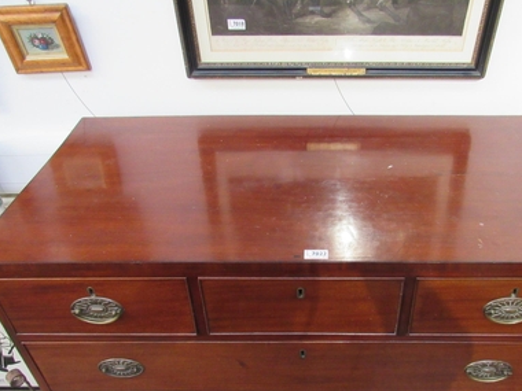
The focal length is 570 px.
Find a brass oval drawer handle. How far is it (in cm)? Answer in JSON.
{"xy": [510, 309], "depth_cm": 102.5}
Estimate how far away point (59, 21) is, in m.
1.245
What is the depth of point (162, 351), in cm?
110.8
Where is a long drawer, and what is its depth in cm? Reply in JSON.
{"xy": [309, 365], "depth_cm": 112.5}
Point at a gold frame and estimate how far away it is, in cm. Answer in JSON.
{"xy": [47, 22], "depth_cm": 124.8}
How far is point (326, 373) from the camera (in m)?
1.139
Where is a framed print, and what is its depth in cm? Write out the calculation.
Position in the image: (338, 25)
Edges: (179, 25), (495, 25)
Apparent span = 495 - 179 = 316 px
True span ~ 70.0 cm
Depth = focal length * true span / apparent span = 570 * 70.0 / 316 = 126.3 cm
